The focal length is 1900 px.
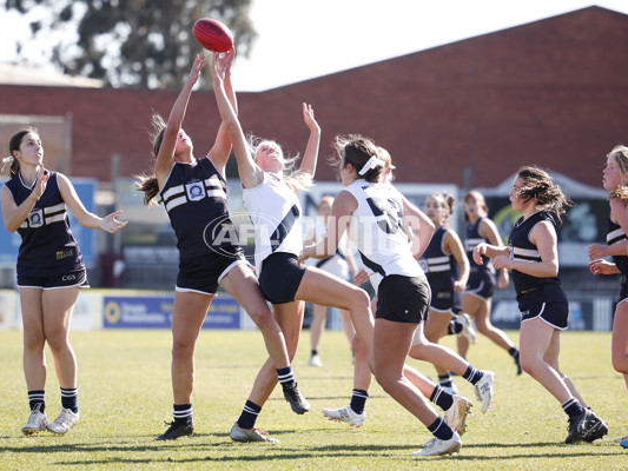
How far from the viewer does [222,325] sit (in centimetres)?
4216

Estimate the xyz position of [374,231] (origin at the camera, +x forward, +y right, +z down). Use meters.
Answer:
(12.35, 0.39, -0.03)

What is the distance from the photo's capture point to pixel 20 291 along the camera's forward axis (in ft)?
47.7

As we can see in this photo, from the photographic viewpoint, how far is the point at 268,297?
13101 mm

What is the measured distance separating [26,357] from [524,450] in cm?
393

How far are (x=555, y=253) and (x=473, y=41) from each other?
5507cm

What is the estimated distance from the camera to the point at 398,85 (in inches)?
2672

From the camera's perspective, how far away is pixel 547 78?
69.4 meters

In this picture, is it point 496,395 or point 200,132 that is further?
point 200,132

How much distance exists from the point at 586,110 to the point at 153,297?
31736 millimetres

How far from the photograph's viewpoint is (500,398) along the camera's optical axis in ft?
64.3

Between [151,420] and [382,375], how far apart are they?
4.39 metres

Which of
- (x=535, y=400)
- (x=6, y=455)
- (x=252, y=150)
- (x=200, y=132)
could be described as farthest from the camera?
(x=200, y=132)

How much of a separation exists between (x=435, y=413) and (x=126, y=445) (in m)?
2.54

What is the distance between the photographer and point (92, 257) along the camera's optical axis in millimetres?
45498

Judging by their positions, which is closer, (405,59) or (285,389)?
(285,389)

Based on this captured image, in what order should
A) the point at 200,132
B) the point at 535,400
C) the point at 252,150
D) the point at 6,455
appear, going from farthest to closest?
the point at 200,132
the point at 535,400
the point at 252,150
the point at 6,455

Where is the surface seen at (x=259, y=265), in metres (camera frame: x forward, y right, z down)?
(13.17, -0.38, 0.21)

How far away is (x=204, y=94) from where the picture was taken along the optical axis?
65.9 m

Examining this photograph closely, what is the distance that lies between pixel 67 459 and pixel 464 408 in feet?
9.43

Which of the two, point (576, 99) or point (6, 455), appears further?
point (576, 99)

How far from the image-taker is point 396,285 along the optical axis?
12.1 meters

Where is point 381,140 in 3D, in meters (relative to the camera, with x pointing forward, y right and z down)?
(67.88, 2.40, -3.39)
